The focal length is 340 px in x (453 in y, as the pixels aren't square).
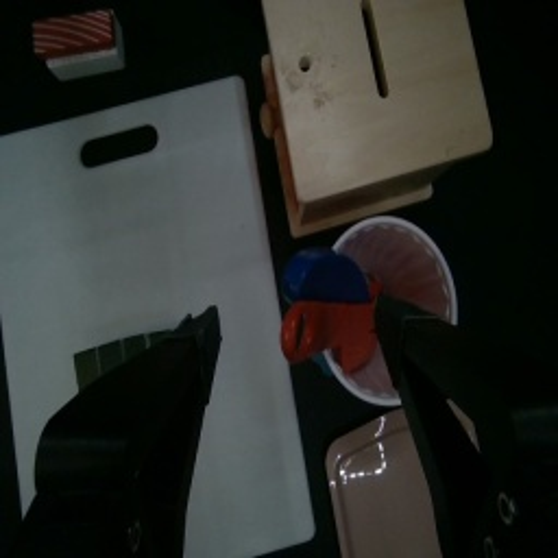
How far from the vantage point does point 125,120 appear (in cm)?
35.5

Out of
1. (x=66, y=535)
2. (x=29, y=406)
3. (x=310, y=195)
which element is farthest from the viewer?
(x=29, y=406)

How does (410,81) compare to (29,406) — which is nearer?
(410,81)

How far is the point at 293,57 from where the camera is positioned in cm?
26.3

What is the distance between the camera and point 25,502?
0.325 metres

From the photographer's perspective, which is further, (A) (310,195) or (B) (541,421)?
(A) (310,195)

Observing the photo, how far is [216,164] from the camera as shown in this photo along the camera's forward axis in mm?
354

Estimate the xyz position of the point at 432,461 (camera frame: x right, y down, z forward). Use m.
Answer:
(0.047, 0.042, 0.105)

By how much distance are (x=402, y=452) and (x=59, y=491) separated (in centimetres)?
33.0

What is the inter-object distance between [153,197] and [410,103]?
0.251 m

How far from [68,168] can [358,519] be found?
0.397 m

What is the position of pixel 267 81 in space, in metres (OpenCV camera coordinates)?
(-0.015, -0.152, 0.348)

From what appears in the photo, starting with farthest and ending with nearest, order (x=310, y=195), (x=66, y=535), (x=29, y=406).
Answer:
(x=29, y=406)
(x=310, y=195)
(x=66, y=535)

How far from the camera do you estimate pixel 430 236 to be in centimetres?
35.7

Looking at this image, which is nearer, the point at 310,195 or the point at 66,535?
the point at 66,535

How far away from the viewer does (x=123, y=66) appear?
1.182 ft

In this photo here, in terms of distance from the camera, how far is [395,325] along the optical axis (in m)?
0.123

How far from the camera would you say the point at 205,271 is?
0.345 metres

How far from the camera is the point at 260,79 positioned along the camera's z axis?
0.363 metres

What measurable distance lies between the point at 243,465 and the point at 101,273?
0.662ft

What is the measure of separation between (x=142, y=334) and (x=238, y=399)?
0.338 ft

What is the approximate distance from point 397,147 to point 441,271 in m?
0.078

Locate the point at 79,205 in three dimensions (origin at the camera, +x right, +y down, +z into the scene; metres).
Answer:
(-0.207, -0.057, 0.347)
